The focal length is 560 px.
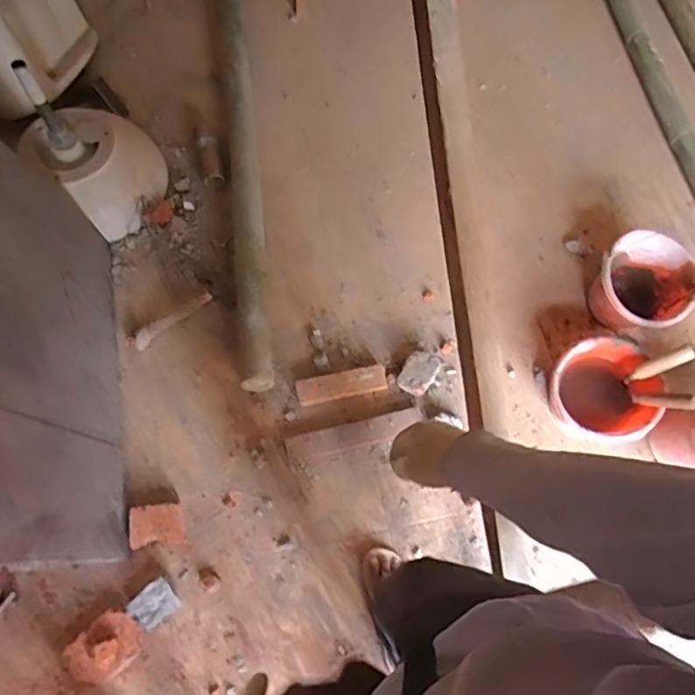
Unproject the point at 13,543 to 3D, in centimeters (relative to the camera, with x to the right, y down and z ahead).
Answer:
(-54.6, 32.0, 91.8)

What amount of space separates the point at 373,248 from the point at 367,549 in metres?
0.772

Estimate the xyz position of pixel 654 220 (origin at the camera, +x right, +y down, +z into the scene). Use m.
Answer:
(0.878, -0.364, 1.606)

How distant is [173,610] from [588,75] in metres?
1.853

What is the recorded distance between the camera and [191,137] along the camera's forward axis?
1.610 m

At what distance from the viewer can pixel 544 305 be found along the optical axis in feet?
4.814

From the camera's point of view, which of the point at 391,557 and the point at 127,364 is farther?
the point at 127,364

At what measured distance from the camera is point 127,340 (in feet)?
4.589

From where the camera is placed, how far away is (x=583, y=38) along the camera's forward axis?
1774mm

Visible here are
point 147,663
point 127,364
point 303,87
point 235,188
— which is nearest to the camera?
point 147,663

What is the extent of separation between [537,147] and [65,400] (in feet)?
4.675

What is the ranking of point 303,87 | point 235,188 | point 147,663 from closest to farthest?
point 147,663
point 235,188
point 303,87

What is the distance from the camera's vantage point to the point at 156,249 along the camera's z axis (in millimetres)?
1499

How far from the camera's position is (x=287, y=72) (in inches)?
67.31

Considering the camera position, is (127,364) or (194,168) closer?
(127,364)

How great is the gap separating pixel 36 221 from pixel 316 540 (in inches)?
35.43

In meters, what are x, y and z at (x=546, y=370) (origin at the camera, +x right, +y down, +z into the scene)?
(0.502, 0.059, 1.416)

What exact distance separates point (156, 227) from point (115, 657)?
3.329 ft

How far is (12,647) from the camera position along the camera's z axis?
116.6 cm

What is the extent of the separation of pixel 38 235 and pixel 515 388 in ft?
3.690

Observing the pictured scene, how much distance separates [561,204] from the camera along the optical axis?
5.248 feet

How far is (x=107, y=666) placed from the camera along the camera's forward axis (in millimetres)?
1094
